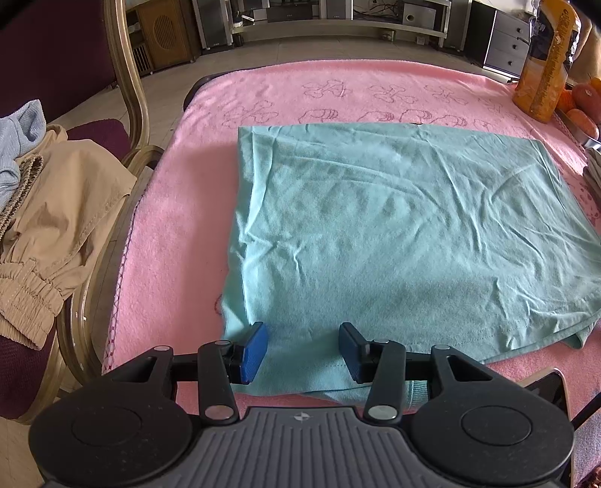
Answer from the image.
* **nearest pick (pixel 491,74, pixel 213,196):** pixel 213,196
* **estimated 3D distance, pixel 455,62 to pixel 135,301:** 91.6 inches
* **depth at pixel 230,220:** 8.3 inches
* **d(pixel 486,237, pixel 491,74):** 88.5 inches
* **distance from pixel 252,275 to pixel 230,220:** 2.4 inches
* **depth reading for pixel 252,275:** 6.9 inches
